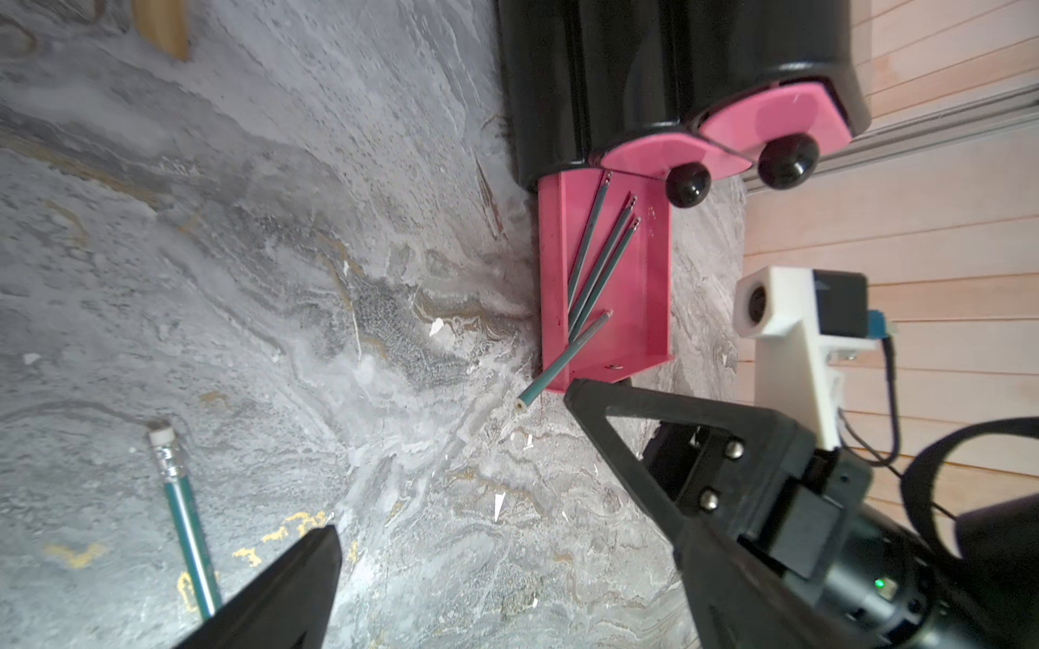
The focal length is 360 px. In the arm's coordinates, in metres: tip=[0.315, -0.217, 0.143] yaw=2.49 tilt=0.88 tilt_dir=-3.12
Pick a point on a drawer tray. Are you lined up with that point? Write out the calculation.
Drawer tray: pixel (651, 270)
Where the gripper would land if it went straight down: (339, 441)
Offset right in the picture ≈ 0.284 m
Offset up in the picture ≈ 0.116 m
Picture right, in the arm's axes = (cos(yaw), sin(yaw)) = (cos(2.49), sin(2.49)) = (-0.795, 0.606)
Picture up, in the arm's axes = (-sin(yaw), cos(yaw)) = (-0.606, -0.795)
Move = offset right · picture right + offset up · picture up = 0.284 · (-0.795, 0.606) + 0.116 · (-0.606, -0.795) = (-0.296, 0.080) m
Target = tip + move = (0.315, -0.217) + (-0.296, 0.080) = (0.019, -0.137) m
Distance to move = √((-0.296)² + 0.080²) = 0.307 m
Lined up (within 0.02 m)? 0.307 ≥ 0.02, so no
